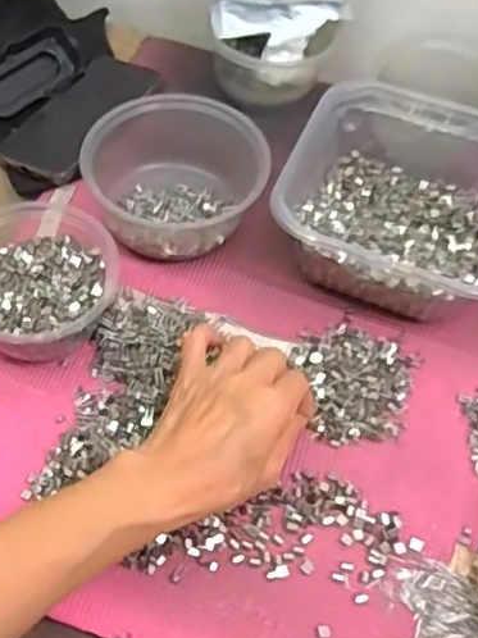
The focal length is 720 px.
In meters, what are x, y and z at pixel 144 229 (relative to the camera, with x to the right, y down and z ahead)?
(-0.073, -0.066, 0.543)

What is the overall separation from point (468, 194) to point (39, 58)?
1.302 feet

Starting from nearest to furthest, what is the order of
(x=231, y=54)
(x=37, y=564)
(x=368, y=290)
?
(x=37, y=564)
(x=368, y=290)
(x=231, y=54)

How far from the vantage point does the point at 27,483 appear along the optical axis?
1.456 feet

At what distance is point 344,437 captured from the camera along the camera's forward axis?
490 mm

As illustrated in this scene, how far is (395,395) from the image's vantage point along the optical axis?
20.09 inches

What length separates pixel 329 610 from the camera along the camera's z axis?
1.395 ft

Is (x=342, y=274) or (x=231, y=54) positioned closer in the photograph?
(x=342, y=274)

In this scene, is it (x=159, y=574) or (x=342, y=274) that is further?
(x=342, y=274)

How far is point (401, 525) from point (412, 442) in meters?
0.061

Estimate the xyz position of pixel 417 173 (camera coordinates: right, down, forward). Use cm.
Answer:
(13.8, -11.4, 61.4)

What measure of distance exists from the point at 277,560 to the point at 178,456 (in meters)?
0.096

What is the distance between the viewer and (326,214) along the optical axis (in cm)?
55.6

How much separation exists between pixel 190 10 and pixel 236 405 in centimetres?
45.8

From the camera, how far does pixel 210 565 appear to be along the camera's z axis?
43.1 cm

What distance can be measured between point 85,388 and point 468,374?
26.9cm

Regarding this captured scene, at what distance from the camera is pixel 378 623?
425 millimetres

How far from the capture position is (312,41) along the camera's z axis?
2.150 feet

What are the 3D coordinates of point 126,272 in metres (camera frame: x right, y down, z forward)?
(-0.089, -0.035, 0.558)

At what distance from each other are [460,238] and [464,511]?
0.214 m

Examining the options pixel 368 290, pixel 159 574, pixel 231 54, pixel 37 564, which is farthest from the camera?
pixel 231 54

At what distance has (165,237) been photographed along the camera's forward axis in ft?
1.775
